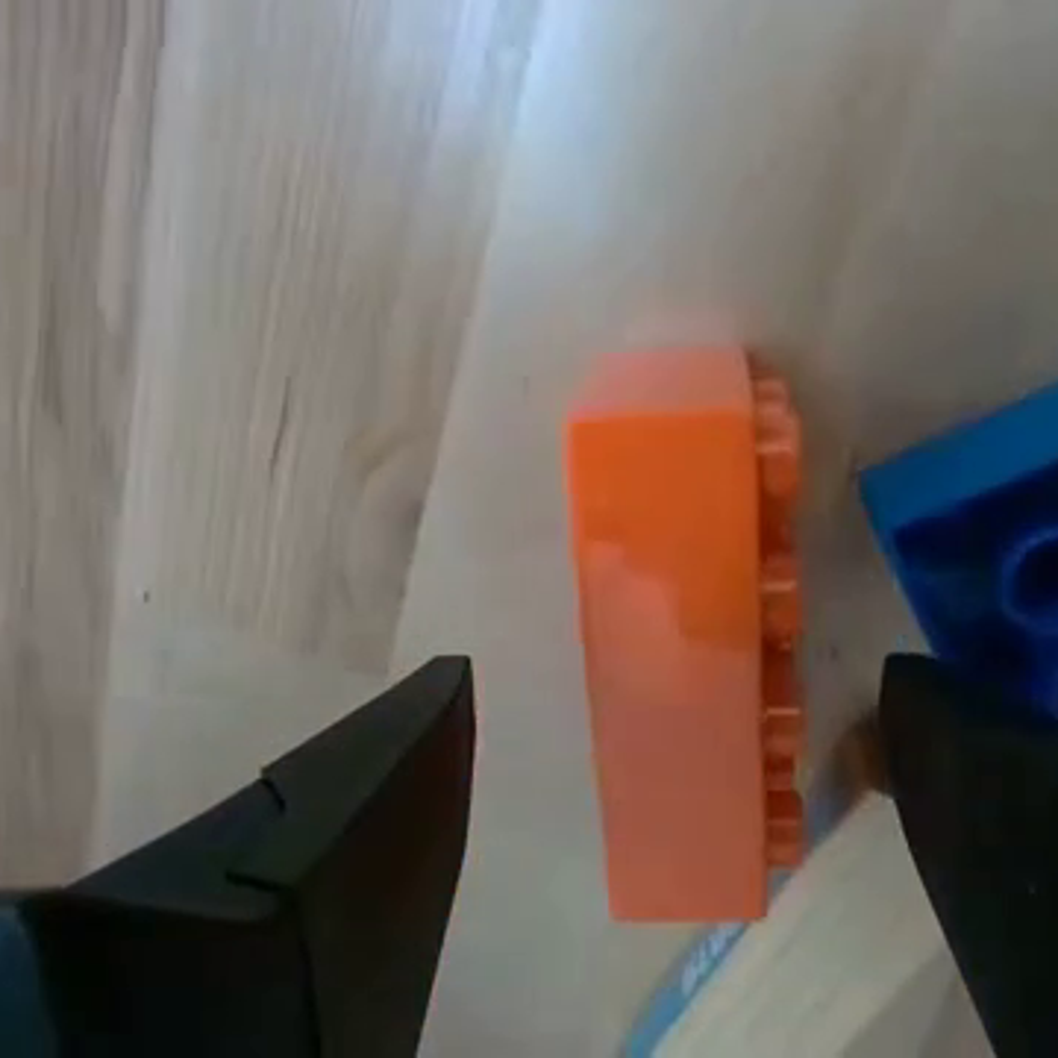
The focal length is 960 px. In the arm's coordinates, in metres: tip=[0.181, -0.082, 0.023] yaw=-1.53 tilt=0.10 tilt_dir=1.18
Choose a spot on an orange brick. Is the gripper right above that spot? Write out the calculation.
Orange brick: at (674, 630)
Going straight down, the gripper lands at: (676, 703)
Offset right in the image ≈ -0.001 m
Offset up in the image ≈ 0.011 m
Image right, in the arm's axes = (cos(yaw), sin(yaw)) = (cos(-1.53), sin(-1.53)) = (0.041, -0.999)
Image up, in the arm's axes = (-sin(yaw), cos(yaw)) = (0.999, 0.041)
Move = offset right * image right + offset up * image up = -0.001 * (0.041, -0.999) + 0.011 * (0.999, 0.041) = (0.011, 0.001) m
Goal = tip + move = (0.181, -0.082) + (0.011, 0.001) = (0.192, -0.081) m
Length of the move = sqrt(0.011^2 + 0.001^2) = 0.011 m
Lined up (within 0.02 m)? 0.011 < 0.02, so yes
